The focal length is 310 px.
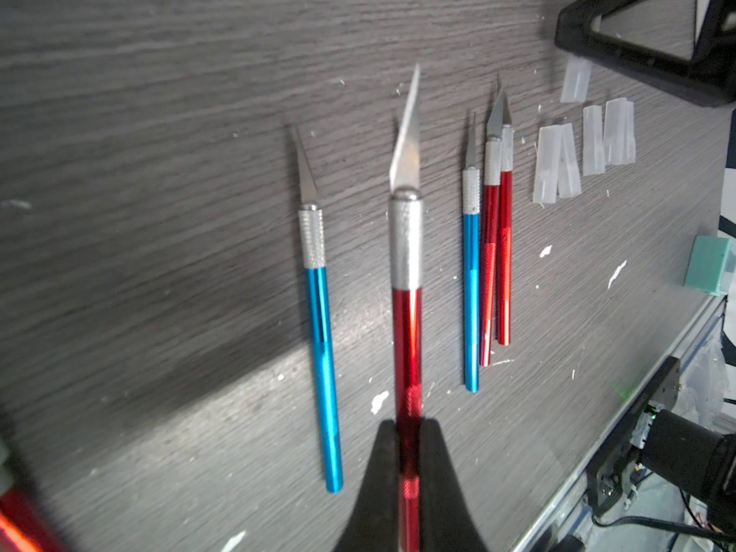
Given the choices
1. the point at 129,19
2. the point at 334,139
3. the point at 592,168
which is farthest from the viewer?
the point at 592,168

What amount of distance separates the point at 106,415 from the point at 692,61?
23.3 centimetres

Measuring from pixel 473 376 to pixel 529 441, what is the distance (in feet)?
0.345

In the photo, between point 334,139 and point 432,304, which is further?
point 432,304

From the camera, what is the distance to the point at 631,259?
9.88 inches

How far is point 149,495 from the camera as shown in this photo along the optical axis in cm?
11.0

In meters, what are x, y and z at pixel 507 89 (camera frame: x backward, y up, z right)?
(-0.146, 0.088, 0.071)

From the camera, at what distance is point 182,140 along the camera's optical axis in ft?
0.308

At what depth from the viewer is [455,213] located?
14.6 centimetres

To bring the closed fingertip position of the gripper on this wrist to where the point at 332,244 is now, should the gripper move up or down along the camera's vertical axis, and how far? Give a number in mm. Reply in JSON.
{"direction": "up", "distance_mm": 59}

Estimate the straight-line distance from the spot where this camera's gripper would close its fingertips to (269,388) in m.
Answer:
0.054

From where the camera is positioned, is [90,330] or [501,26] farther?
[501,26]

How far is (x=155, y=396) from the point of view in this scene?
10.5 cm

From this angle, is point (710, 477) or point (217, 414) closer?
point (217, 414)

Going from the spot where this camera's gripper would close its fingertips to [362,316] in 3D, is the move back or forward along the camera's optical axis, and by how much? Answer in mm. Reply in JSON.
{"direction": "forward", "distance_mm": 38}

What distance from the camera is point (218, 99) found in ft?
0.313

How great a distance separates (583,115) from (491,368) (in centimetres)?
16.2

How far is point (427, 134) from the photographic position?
130mm

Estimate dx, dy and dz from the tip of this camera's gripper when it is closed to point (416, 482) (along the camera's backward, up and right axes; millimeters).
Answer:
(14, -3, 2)

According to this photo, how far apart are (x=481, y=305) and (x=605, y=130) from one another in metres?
0.148

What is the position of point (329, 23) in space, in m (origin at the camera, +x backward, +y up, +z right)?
(-0.104, 0.080, -0.013)

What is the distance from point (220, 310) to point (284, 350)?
0.027m

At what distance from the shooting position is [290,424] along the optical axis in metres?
0.129

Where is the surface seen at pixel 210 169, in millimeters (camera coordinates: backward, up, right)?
(-98, 31, -47)

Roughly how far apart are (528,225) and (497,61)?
8.4cm

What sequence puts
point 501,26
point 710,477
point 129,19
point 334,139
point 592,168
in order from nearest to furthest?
point 129,19 → point 334,139 → point 501,26 → point 592,168 → point 710,477

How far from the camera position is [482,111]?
0.465ft
